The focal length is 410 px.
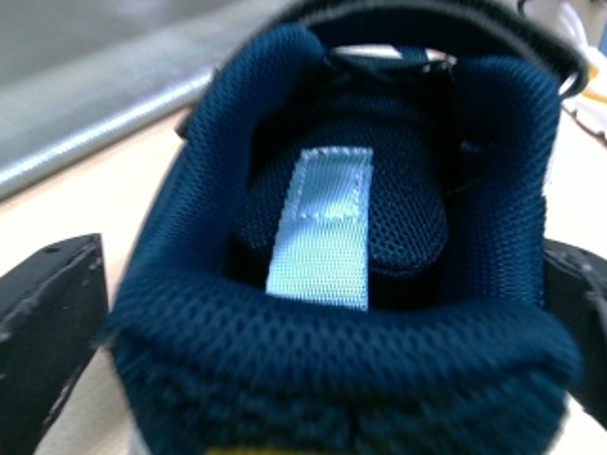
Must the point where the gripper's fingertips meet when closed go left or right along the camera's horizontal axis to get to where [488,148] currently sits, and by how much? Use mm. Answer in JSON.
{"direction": "right", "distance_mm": 38}

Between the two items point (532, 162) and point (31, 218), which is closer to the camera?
point (532, 162)

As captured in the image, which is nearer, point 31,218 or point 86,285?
point 86,285

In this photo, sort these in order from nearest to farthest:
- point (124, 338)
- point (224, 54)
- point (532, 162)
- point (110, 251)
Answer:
point (124, 338)
point (532, 162)
point (110, 251)
point (224, 54)

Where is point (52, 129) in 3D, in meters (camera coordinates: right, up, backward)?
(-0.115, 0.045, -0.178)

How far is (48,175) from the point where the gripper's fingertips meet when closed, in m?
0.125

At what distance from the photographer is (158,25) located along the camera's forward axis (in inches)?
9.44

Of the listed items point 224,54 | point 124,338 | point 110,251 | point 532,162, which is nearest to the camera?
point 124,338

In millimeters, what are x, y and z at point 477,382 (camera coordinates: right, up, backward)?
(20, -18, -49)

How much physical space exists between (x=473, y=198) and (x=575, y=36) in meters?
0.220

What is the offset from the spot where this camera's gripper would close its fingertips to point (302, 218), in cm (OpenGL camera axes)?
(0.0, 0.9, 2.5)

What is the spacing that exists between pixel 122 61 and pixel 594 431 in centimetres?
25.6

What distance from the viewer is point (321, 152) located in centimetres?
9.7

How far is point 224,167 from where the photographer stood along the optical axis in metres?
0.069

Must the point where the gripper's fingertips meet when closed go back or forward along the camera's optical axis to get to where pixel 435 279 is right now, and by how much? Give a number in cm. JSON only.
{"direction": "back", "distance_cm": 2.5}

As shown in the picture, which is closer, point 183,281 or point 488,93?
point 183,281

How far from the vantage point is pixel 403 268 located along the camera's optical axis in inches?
3.38

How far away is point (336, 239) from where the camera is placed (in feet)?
0.279

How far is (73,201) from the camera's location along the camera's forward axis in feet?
0.531

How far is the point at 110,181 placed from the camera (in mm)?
171

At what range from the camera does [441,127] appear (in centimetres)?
10.1

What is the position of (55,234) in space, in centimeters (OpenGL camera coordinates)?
(-9.6, -0.3, -15.2)

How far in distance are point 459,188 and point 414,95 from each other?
2.6cm

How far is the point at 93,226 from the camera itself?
15.6 cm

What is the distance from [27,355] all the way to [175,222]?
0.105 feet

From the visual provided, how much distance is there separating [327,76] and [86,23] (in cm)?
20.7

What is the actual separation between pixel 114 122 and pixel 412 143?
14.3cm
